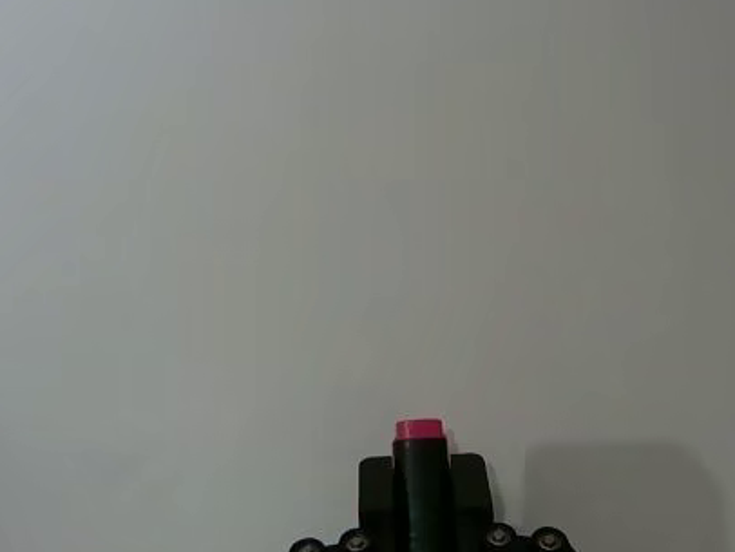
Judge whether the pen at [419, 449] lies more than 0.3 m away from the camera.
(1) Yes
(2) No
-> 2
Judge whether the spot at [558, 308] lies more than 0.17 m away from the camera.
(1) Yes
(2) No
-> 1
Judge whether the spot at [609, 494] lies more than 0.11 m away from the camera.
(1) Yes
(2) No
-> 1
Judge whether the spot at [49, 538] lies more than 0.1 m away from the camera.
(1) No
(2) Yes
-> 2
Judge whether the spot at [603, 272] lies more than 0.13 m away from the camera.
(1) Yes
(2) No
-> 1
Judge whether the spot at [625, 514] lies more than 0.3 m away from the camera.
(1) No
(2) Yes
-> 1
